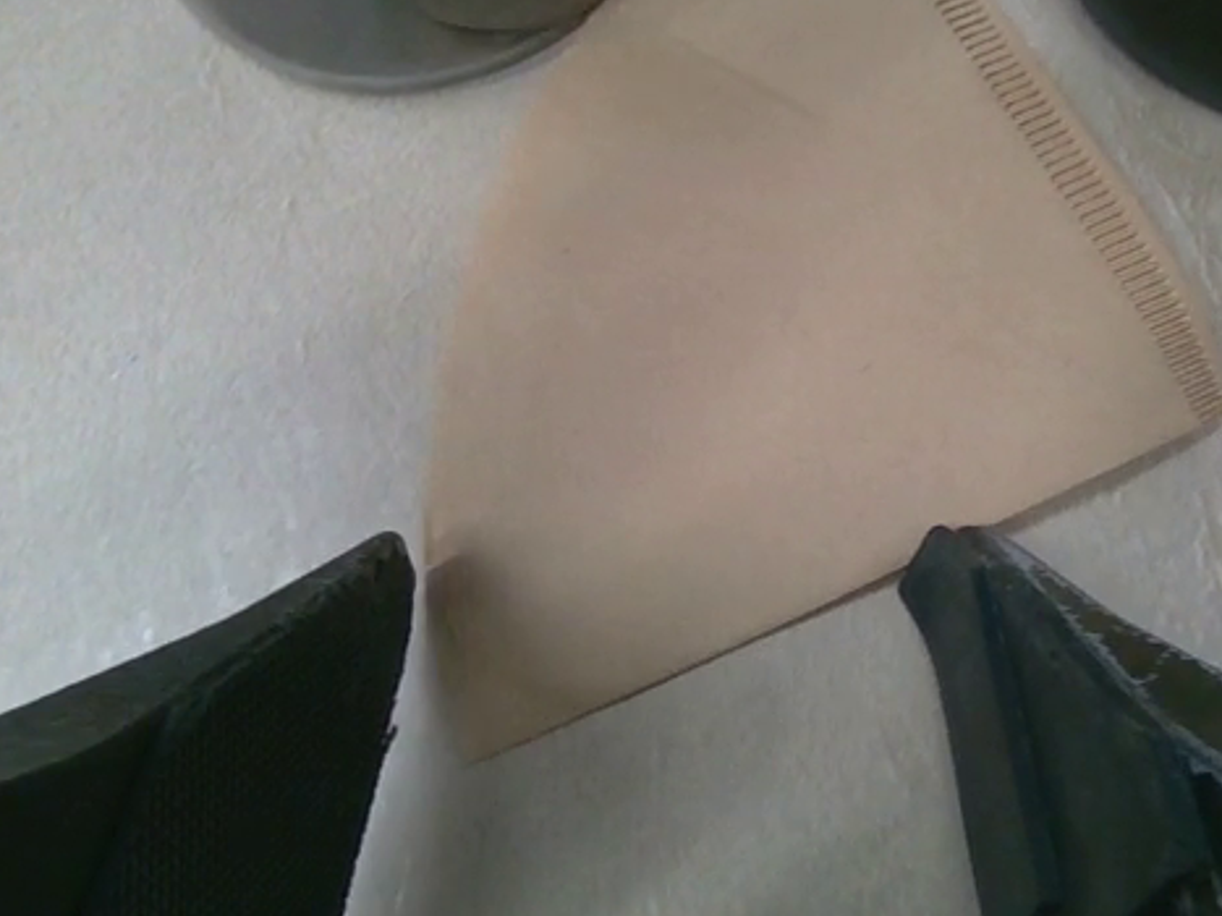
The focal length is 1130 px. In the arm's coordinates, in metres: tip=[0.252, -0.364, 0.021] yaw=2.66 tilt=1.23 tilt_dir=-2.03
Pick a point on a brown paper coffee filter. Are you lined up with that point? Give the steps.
Brown paper coffee filter: pixel (833, 328)
Spot straight below the gripper: (694, 562)
Gap right in the picture ≈ 0.020 m
Gap up in the picture ≈ 0.034 m
Picture right, in the arm's axes = (cos(yaw), sin(yaw)) = (cos(2.66), sin(2.66)) = (-0.886, 0.463)
Picture up, in the arm's axes = (-sin(yaw), cos(yaw)) = (-0.463, -0.886)
Move = gap right * picture right + gap up * picture up = 0.020 * (-0.886, 0.463) + 0.034 * (-0.463, -0.886) = (-0.033, -0.021) m
Goal = tip + move = (0.252, -0.364) + (-0.033, -0.021) = (0.219, -0.385) m
Distance to move = sqrt((-0.033)^2 + (-0.021)^2) = 0.039 m
Lined up (within 0.02 m)? 0.039 >= 0.02, so no
